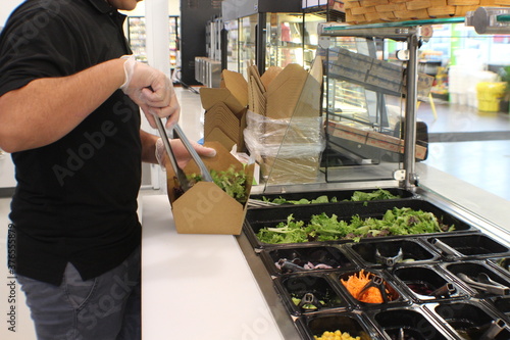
### Report the depth value at the open takeout box. (in m) Reply in plain English.
The distance between the camera and the open takeout box comes out to 1.64 m.

### is the metal tongs @ column 173, row 159 nearer to camera compared to the plastic wrap
Answer yes or no.
Yes

### Which is the more distant of point column 65, row 148 and point column 495, row 212? Reply in plain English.
Looking at point column 65, row 148 and point column 495, row 212, the one further back is point column 495, row 212.

### how far away is the plastic container @ column 346, row 215 from the camera in this shot
(in m) Reply in plain English.
In this image, the depth of the plastic container @ column 346, row 215 is roughly 1.86 m.

### Is point column 74, row 292 more distant from the camera than 0.83 m? Answer yes or no.
Yes

### Say whether point column 452, row 99 is located less than 5 m from the camera that shot this. Answer yes or no.
Yes

### how far apart the open takeout box @ column 208, row 198 and the plastic container @ column 346, row 215
(in m) Reply in plain English.
Going straight from the open takeout box @ column 208, row 198 to the plastic container @ column 346, row 215 covers 0.39 m.

